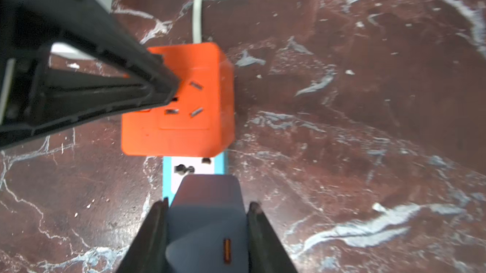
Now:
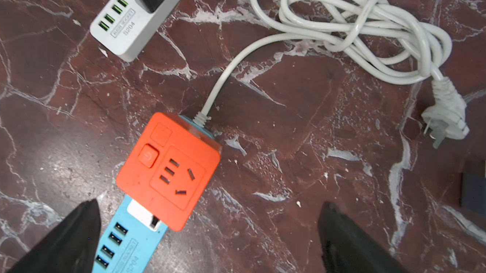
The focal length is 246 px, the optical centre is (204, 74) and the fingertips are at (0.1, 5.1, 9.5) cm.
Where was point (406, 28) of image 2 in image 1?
out of view
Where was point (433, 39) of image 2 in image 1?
out of view
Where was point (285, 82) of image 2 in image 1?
out of view
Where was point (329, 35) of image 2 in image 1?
out of view
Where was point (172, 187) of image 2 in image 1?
[184, 113]
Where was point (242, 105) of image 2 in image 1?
[232, 19]
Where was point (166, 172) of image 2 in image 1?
[168, 103]
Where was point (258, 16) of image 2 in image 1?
out of view
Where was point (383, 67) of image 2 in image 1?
out of view
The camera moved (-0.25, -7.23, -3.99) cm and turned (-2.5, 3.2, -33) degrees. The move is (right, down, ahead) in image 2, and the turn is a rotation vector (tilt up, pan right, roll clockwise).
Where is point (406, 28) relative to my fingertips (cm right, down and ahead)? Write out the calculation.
In image 1: out of view, so can't triangulate
Depth by eye ≈ 23.7 cm
Right of the camera ≈ 19.6 cm
Down from the camera ≈ -4.1 cm
Offset = (right, down, depth) - fingertips = (19.6, -4.1, 23.7) - (0.1, 5.1, 9.5) = (19.5, -9.2, 14.2) cm
Would closing now pinch that exact spot? no
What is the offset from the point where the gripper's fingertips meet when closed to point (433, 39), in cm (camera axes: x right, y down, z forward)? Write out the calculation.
In image 1: out of view, so can't triangulate
Depth by eye ≈ 23.2 cm
Right of the camera ≈ 21.7 cm
Down from the camera ≈ -3.1 cm
Offset = (right, down, depth) - fingertips = (21.7, -3.1, 23.2) - (0.1, 5.1, 9.5) = (21.6, -8.2, 13.7) cm
Would closing now pinch that exact spot? no
